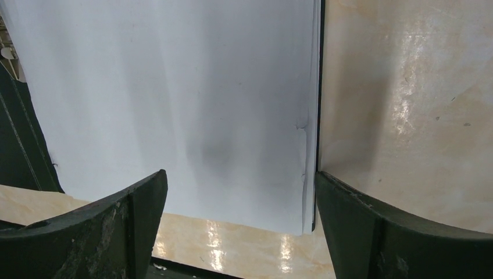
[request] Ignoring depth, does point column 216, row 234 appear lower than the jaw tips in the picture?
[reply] Yes.
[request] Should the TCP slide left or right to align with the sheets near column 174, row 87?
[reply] Left.
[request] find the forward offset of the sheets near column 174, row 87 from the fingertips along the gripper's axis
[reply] 0.046 meters.
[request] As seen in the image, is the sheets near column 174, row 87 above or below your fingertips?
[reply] Above.
